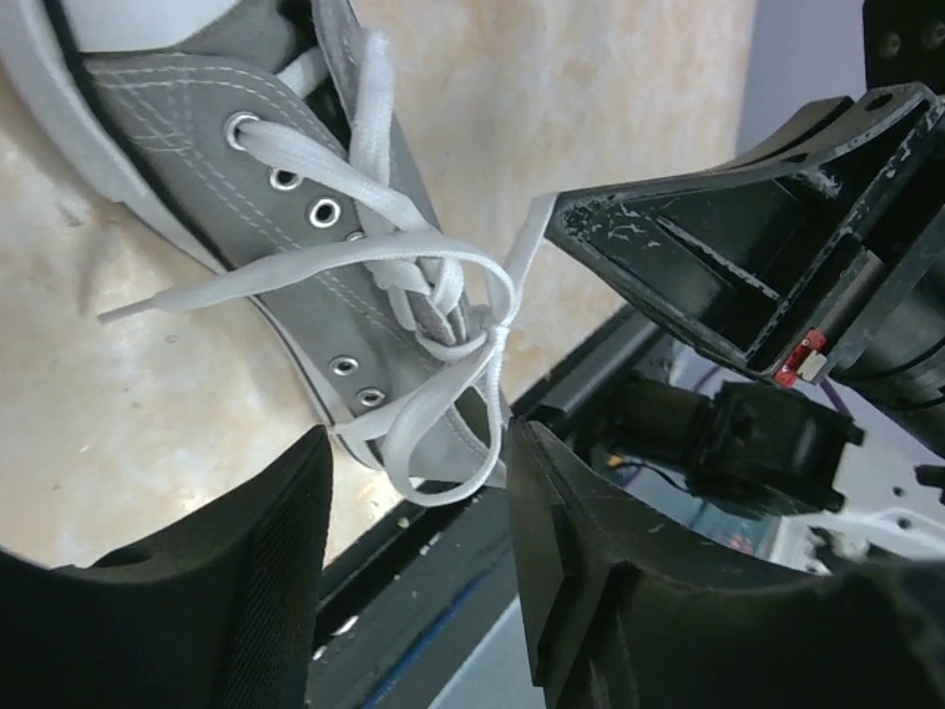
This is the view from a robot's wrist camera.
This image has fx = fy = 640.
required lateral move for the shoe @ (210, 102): left
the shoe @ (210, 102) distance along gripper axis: 2.0 inches
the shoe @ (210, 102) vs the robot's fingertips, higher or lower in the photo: higher
